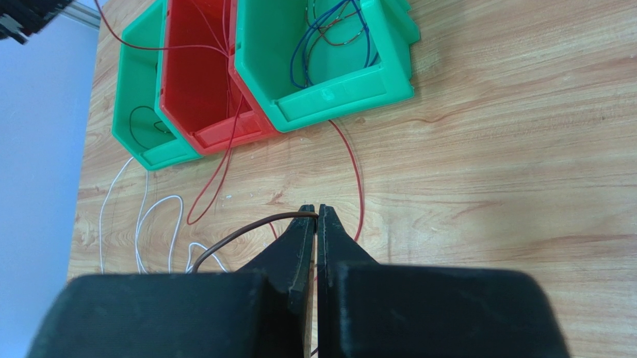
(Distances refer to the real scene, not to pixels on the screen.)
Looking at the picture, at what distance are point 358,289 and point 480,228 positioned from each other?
0.200 meters

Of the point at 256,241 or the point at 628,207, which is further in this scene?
the point at 256,241

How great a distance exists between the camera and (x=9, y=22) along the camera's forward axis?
0.201 metres

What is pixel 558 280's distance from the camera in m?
0.179

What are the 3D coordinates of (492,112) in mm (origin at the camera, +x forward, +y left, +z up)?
(212, -111, 42)

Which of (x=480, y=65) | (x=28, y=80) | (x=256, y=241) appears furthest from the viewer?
(x=28, y=80)

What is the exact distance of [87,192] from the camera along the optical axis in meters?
0.655

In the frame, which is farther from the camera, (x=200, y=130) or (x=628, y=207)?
(x=200, y=130)

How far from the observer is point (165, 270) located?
1.409ft

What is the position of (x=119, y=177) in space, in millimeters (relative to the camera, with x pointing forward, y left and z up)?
(566, 343, 3)

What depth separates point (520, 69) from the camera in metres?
0.205

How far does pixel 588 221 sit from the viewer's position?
0.175 m

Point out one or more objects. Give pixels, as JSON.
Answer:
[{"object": "brown cable", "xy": [237, 234]}, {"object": "white cable", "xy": [147, 213]}]

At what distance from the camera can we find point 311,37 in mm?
317

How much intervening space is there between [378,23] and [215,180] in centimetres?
26.6

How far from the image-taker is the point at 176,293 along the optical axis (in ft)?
0.109

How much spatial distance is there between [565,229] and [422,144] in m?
0.098

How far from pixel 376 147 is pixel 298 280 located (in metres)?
0.203
